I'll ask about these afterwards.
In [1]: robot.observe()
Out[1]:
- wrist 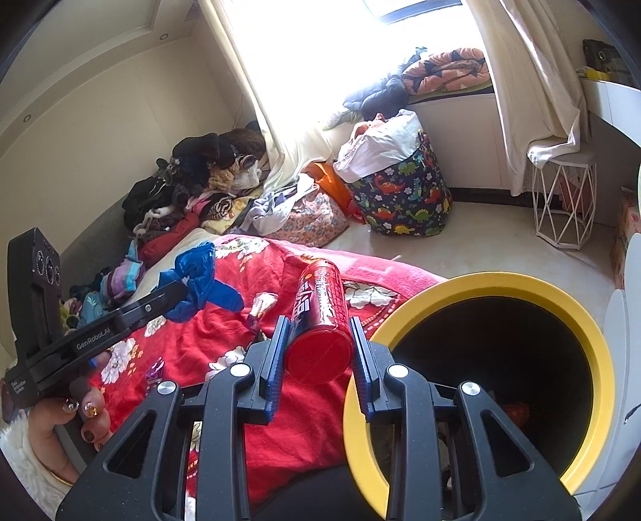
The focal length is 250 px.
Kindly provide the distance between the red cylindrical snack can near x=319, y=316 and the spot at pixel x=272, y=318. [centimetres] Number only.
30.0
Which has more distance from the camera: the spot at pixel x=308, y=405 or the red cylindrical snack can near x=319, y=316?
spot at pixel x=308, y=405
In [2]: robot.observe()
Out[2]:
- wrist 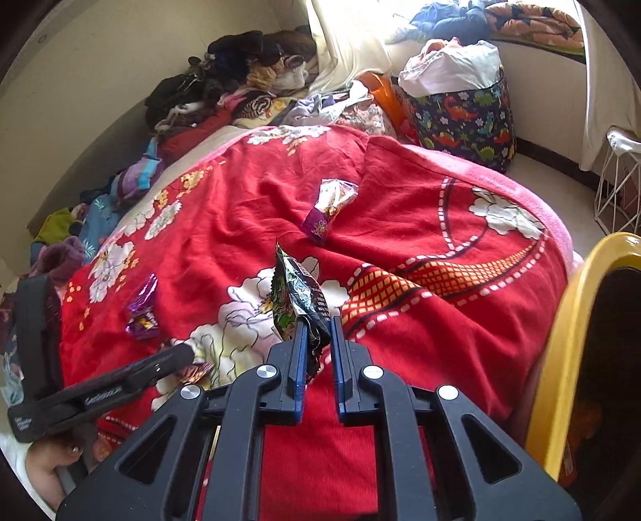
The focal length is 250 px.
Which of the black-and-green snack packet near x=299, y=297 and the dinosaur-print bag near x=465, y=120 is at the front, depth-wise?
black-and-green snack packet
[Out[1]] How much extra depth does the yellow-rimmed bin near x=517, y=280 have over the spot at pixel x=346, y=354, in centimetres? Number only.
11.3
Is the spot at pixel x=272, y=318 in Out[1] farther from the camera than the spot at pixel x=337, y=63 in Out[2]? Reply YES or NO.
NO.
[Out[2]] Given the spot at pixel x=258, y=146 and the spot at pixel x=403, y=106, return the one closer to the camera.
spot at pixel x=258, y=146
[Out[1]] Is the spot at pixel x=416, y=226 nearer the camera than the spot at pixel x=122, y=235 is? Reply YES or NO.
YES.
